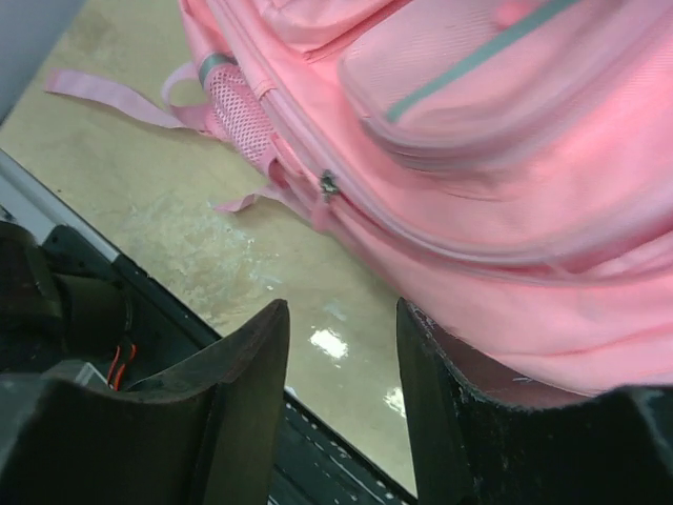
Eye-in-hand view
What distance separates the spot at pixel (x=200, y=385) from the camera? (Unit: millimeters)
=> 73 millimeters.
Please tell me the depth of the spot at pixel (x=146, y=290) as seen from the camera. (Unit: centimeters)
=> 34.4 centimeters.
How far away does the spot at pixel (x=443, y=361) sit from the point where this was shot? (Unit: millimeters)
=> 88 millimeters.
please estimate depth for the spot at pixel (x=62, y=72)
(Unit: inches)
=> 16.0 inches.
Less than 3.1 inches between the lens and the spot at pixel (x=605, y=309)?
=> Nope.
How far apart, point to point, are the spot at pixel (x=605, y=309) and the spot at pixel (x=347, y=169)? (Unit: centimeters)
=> 12.7 centimeters.
